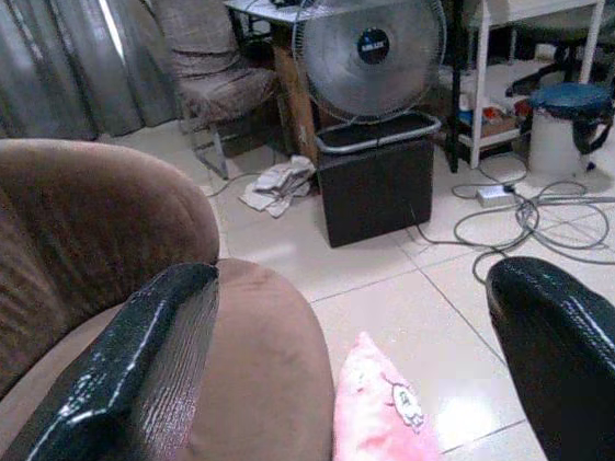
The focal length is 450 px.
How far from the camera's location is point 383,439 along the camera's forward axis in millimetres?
571

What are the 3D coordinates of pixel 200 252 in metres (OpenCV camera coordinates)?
(-0.207, 0.042, 0.865)

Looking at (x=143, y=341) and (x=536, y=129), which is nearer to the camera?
(x=143, y=341)

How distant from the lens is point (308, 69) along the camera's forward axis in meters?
1.279

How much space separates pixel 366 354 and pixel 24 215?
60.2 centimetres

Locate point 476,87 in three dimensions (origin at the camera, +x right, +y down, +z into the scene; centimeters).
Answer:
(60.5, -51.6, 159.8)

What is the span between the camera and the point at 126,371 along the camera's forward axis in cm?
6.3

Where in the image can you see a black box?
(376, 185)

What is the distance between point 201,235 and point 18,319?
32.1 cm

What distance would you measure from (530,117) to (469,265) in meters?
0.728

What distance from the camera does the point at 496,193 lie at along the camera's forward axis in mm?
1527

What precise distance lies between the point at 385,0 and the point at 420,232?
69.7 centimetres

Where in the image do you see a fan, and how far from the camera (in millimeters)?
[371,47], 1225 millimeters

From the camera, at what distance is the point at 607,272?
3.900ft

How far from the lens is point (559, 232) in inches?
53.42

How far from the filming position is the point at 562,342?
7.2 centimetres

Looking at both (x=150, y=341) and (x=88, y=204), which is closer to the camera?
(x=150, y=341)

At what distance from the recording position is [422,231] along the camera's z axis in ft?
4.792

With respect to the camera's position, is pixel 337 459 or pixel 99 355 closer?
pixel 99 355
